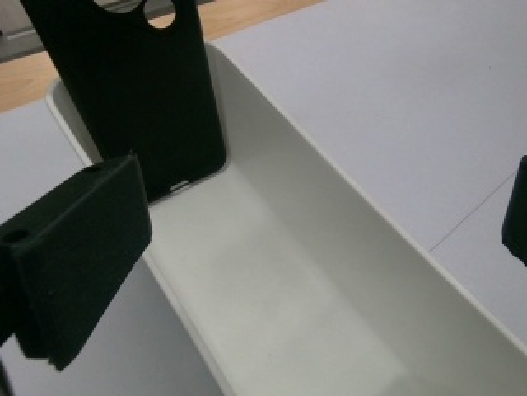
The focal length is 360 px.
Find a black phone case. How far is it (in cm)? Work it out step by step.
Location: (132, 66)
Edges: (78, 107), (204, 42)
Size in pixels = sqrt((204 - 78)^2 + (107 - 42)^2) = 142 px
Physical size ≈ 7.9 cm
Distance = focal length * physical size / size in pixels = 360 * 7.9 / 142 = 20.0 cm
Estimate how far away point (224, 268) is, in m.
0.233
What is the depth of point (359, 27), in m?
0.419
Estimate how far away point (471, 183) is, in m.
0.300
